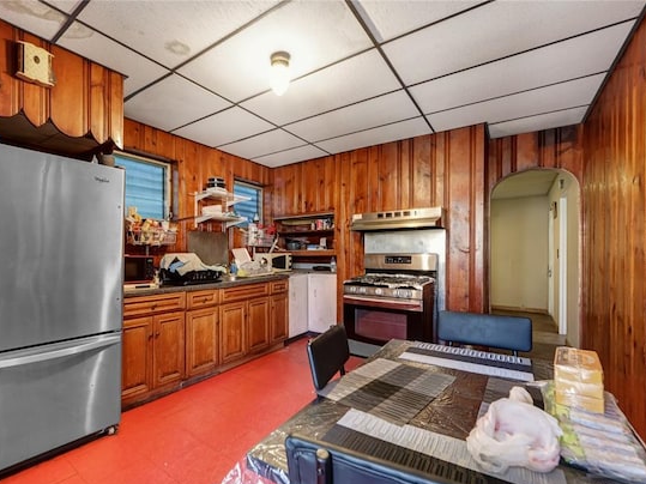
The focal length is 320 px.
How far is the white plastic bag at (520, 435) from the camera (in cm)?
71.7
